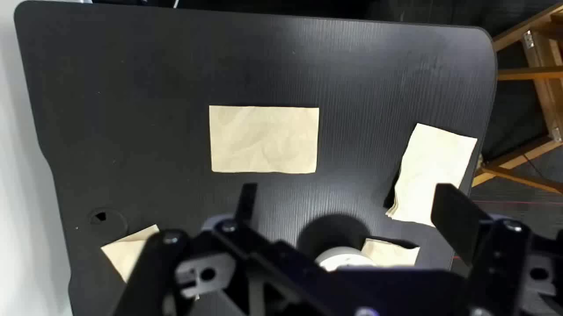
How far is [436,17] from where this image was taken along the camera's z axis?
47.47 inches

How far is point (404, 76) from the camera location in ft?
1.55

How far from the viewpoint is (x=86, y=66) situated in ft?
1.50

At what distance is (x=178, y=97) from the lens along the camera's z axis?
0.47 meters

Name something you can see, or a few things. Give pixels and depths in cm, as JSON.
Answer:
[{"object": "bowl", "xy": [343, 255], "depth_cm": 50.5}]

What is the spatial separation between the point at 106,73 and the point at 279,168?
288 millimetres

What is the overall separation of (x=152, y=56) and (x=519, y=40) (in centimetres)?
131.9

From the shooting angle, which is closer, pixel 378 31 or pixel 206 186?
pixel 378 31

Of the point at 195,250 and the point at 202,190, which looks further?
the point at 202,190

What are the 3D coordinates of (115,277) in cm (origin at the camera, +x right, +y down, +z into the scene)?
(-30.3, 21.3, 58.0)

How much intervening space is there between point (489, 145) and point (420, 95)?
43.41 inches

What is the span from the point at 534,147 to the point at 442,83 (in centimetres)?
115.1

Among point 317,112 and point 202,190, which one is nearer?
point 317,112

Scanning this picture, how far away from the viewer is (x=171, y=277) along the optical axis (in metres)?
0.09

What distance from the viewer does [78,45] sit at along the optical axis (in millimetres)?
448

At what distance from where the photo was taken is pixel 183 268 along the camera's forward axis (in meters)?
0.10

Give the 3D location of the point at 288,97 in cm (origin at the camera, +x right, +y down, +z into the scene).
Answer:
(0.6, -9.2, 47.8)

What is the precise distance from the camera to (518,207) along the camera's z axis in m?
1.48
